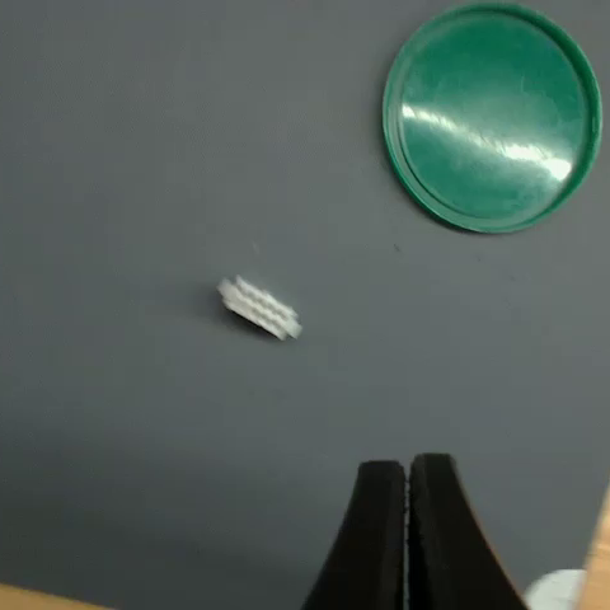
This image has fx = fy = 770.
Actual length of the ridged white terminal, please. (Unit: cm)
4 centimeters

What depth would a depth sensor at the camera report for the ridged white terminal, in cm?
28 centimeters

